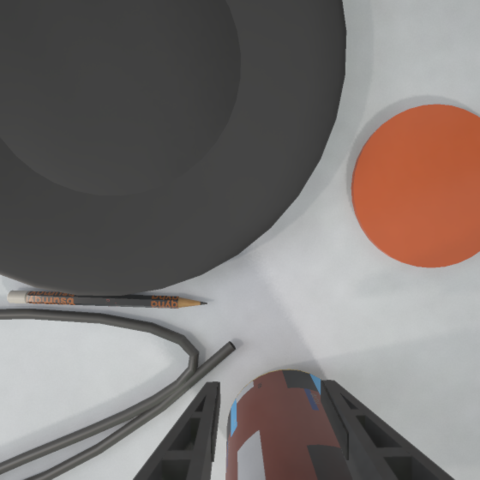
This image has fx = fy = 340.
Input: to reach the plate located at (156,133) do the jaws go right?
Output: No
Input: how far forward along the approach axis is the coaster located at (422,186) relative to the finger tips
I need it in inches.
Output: 3.2 in in the pointing direction.
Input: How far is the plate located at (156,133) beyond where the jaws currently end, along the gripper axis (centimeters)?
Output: Approx. 7.7 cm.
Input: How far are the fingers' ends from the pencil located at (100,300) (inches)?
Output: 4.7 in away.
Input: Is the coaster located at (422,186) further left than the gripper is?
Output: No
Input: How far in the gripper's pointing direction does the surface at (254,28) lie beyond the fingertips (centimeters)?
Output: It's 7.6 cm.
